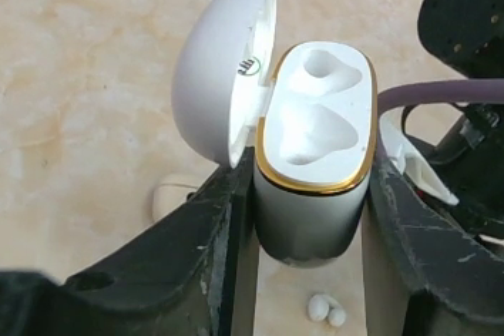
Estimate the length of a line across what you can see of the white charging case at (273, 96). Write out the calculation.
True size ≈ 5.2 cm
Edge pixels: (208, 6), (359, 213)
Apparent size = √((359 − 208)² + (213 − 6)²) = 256 px
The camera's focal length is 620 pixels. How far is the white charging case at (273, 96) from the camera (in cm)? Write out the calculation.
Depth = focal length × true size / apparent size = 620 × 5.2 / 256 = 12.6 cm
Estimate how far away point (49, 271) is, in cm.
38.7
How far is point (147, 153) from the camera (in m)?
0.474
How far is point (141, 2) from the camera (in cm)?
58.2
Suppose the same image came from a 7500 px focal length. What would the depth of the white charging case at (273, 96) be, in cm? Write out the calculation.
Depth = focal length × true size / apparent size = 7500 × 5.2 / 256 = 152.3 cm
